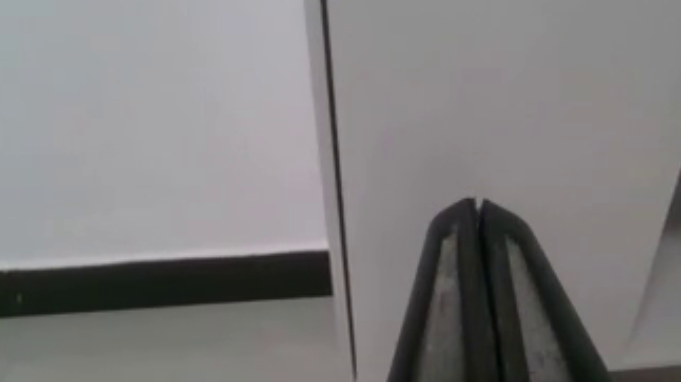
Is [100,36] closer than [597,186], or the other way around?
[597,186]

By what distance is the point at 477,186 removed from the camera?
0.391m

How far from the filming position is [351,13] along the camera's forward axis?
329 mm

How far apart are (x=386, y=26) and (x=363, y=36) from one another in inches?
0.48

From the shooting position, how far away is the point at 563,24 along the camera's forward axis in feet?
1.105

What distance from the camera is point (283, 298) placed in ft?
2.409

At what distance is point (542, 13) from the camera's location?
333mm

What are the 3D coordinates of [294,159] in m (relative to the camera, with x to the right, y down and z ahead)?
(-0.041, -0.028, 0.651)

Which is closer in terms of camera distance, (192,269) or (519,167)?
(519,167)

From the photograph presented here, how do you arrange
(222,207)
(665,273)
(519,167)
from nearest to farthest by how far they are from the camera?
(519,167) < (665,273) < (222,207)

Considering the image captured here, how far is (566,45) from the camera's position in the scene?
13.53 inches

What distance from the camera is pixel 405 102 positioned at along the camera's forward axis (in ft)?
1.174

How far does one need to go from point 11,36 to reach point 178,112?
0.440 feet

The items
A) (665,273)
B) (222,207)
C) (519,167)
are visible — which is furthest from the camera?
(222,207)

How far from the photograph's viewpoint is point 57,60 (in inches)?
23.49

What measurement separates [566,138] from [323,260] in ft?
1.234

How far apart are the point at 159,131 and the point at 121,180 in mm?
66

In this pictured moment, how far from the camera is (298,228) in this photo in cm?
69.6

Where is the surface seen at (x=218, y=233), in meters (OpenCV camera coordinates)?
(-0.118, 0.043, 0.697)

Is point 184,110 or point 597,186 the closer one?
point 597,186

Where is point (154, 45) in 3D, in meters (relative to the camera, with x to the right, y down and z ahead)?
(-0.147, -0.115, 0.589)

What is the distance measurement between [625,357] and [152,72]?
17.52 inches

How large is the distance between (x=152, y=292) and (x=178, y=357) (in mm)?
77
